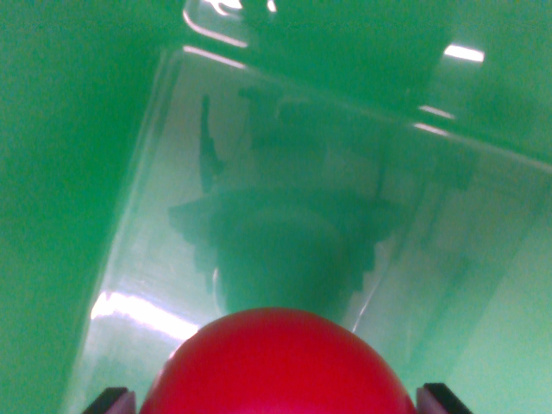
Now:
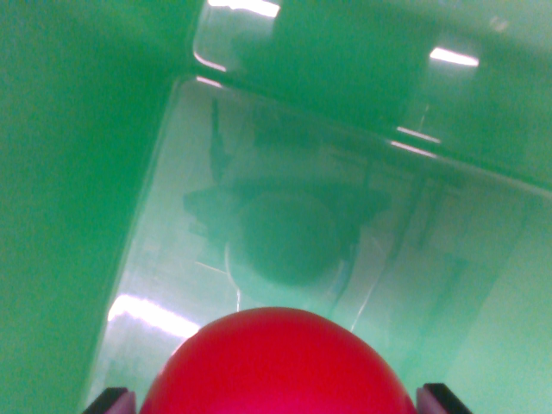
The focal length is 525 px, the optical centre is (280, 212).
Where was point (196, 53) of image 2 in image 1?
[187, 19]
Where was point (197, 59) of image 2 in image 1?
[188, 26]
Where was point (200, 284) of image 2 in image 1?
[194, 287]
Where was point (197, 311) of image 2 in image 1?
[191, 319]
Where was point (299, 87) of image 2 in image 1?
[307, 59]
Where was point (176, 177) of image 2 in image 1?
[165, 165]
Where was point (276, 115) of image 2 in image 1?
[280, 92]
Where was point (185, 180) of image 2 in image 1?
[175, 169]
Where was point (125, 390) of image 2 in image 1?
on the gripper
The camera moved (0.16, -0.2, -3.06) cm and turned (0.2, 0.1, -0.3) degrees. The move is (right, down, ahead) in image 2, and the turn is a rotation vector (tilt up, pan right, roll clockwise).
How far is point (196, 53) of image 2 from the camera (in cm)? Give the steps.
Same point in image 1: (187, 19)
Lens distortion: small
With the camera's turn undone = (187, 19) rotated by (-0.2, -0.1, 0.3) degrees = (187, 21)
Disparity in y = 21 - 53 = -32 px
Pixels from centre = 21 - 212 = -191 px
Depth = (focal length * move down - pixels from centre * move ahead) / disparity = (525 * (-0.2) - (-191) * (-3.06)) / (-32) = (-105 - 584.46) / (-32) = -689.46 / (-32) = 21.5 cm
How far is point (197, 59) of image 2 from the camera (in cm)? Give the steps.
Same point in image 1: (188, 26)
Lens distortion: small
With the camera's turn undone = (188, 26) rotated by (-0.2, -0.1, 0.3) degrees = (188, 28)
Disparity in y = 28 - 59 = -31 px
Pixels from centre = 28 - 212 = -184 px
Depth = (focal length * move down - pixels from centre * move ahead) / disparity = (525 * (-0.2) - (-184) * (-3.06)) / (-31) = (-105 - 563.04) / (-31) = -668.04 / (-31) = 21.5 cm
